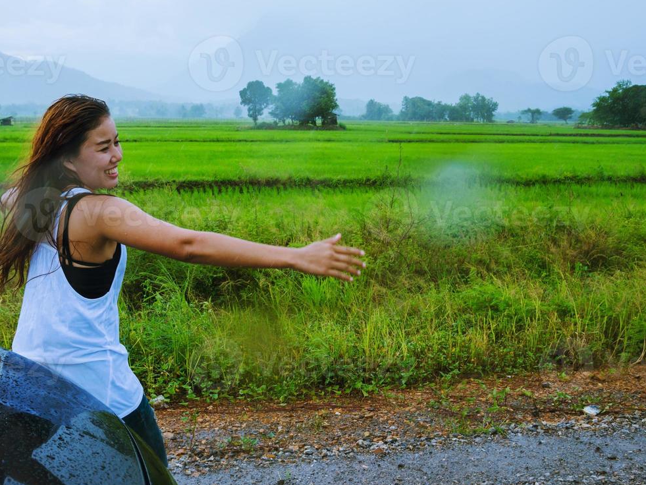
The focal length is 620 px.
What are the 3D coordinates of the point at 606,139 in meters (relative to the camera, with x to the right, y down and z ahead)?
(5.68, -2.08, 13.05)

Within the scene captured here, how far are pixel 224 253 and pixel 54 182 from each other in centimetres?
63

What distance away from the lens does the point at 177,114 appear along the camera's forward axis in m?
25.3

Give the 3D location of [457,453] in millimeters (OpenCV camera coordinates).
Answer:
(640, 1011, 3052)

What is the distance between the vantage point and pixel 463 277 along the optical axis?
584 centimetres

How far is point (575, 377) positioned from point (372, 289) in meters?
1.61

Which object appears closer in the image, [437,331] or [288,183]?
[437,331]

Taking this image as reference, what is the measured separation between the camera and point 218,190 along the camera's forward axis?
10179mm

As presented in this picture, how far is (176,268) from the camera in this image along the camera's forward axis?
517cm

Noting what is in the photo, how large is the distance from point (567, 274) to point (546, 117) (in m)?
11.2

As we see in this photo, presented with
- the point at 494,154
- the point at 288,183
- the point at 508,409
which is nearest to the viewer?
the point at 508,409

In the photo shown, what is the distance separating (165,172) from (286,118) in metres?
5.23

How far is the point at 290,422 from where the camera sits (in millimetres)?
3368

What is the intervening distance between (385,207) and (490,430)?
126 inches

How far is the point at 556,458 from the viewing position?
3.04 m

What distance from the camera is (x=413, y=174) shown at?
1060cm

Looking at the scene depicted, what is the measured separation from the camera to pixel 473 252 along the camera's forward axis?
19.8 ft

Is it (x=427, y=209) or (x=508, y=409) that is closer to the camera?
(x=508, y=409)

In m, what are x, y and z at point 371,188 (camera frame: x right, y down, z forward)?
(0.79, -0.91, 10.44)

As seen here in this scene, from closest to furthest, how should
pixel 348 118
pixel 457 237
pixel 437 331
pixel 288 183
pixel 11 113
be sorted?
pixel 437 331
pixel 457 237
pixel 288 183
pixel 348 118
pixel 11 113

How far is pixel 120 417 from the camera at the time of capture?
6.04 feet

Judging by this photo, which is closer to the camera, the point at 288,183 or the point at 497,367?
the point at 497,367

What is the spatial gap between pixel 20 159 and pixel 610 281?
16.2ft
